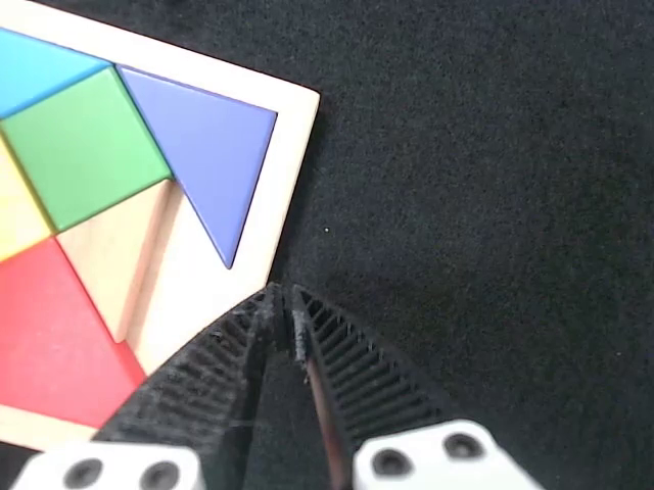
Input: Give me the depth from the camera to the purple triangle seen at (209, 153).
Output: Roughly 13.9cm.
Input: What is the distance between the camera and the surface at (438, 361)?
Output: Roughly 14.7cm.
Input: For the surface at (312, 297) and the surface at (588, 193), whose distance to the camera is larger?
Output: The surface at (588, 193).
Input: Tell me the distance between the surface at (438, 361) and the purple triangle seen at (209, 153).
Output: Roughly 9.6cm.
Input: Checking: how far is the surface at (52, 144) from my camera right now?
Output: Roughly 13.5cm.
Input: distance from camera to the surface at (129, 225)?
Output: Roughly 13.7cm.
